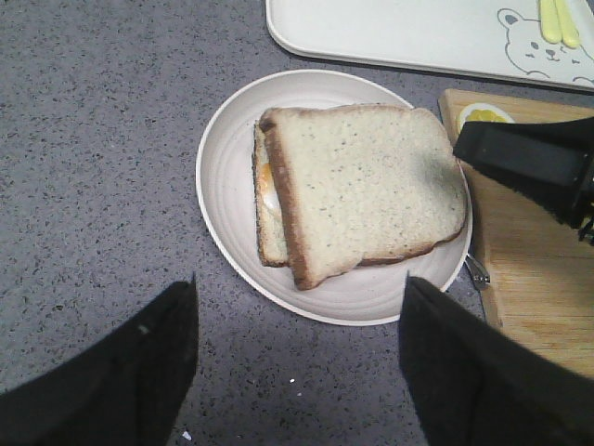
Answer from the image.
The distance from the camera to point (494,229) is 13.5 inches.
distance from point (494,229) to point (454,196) is roughly 1.9 inches
Along the camera's viewing axis, point (58,424) is 2.4 inches out.
The distance from the camera to point (454,196) is 12.8 inches.
The distance between the lens and point (150,344) is 3.3 inches.
The picture puts point (26,145) at a depth of 11.8 inches.
The direct distance between point (26,145) and point (357,45) works out to 11.2 inches.
The distance from the camera to point (357,45) is 16.6 inches.
